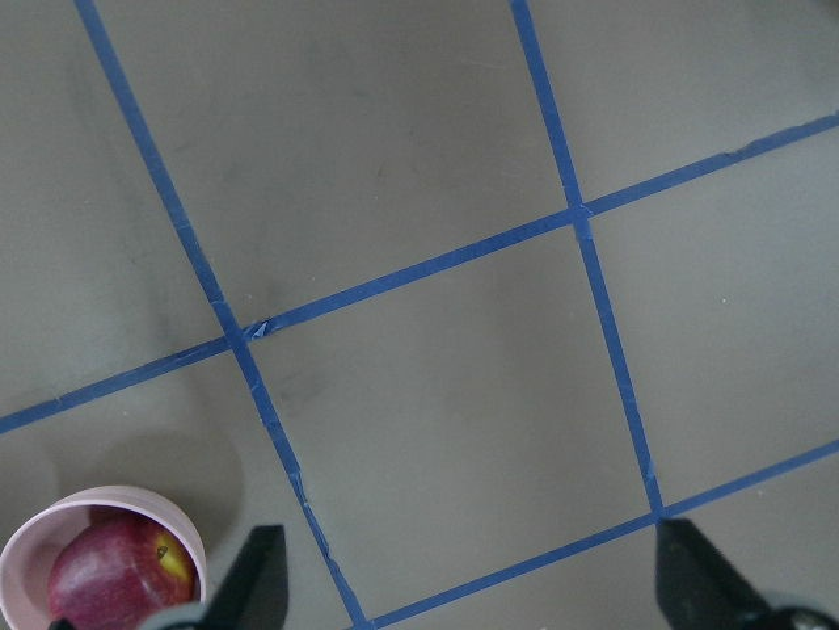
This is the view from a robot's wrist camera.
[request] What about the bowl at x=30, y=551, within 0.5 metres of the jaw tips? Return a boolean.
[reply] true
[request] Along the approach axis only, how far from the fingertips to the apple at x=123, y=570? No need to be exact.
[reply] about 18 centimetres
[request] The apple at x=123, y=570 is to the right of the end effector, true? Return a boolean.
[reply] false
